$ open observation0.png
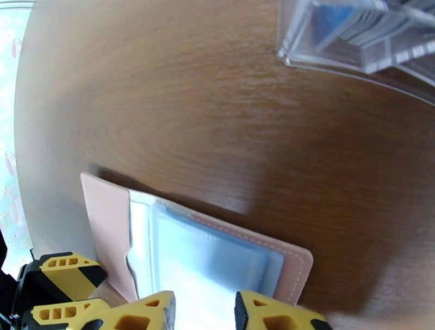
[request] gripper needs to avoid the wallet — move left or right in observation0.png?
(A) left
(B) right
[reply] B
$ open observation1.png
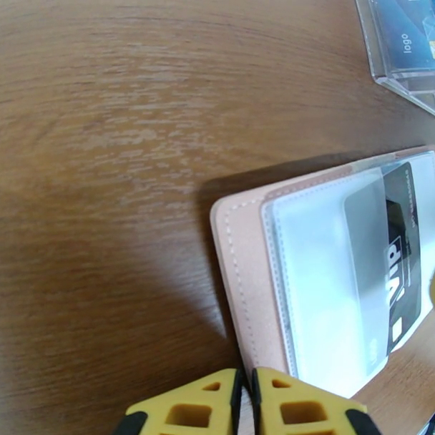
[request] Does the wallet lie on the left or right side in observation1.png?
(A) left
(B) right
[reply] B
